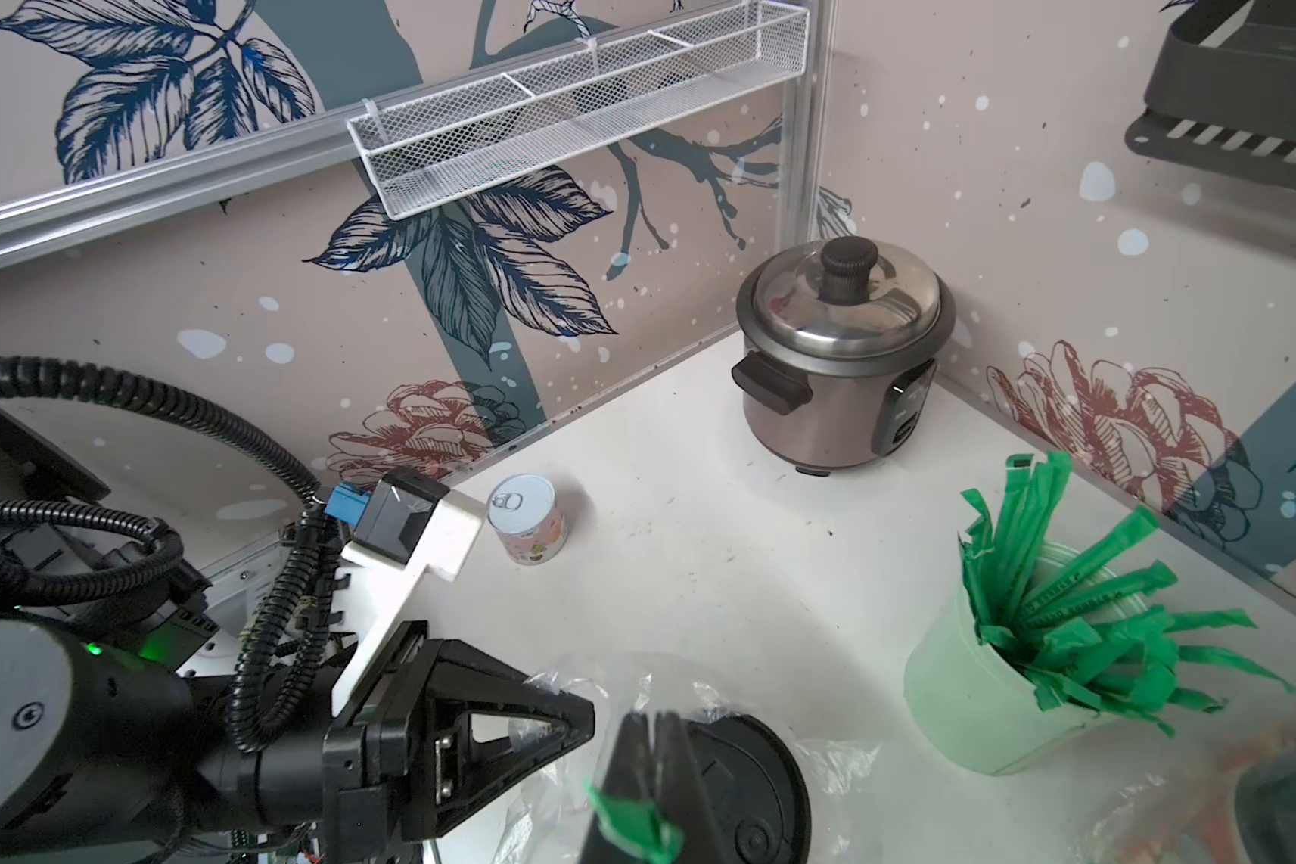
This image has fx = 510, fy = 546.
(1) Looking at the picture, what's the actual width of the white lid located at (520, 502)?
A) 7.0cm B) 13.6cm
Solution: A) 7.0cm
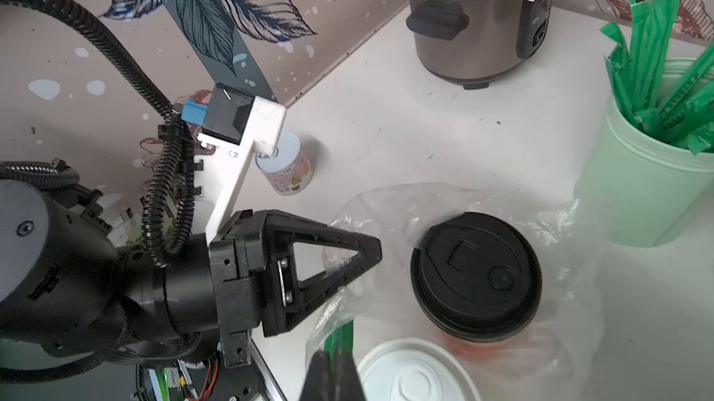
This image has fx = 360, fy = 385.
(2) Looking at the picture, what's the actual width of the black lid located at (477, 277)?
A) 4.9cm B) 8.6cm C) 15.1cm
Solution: B) 8.6cm
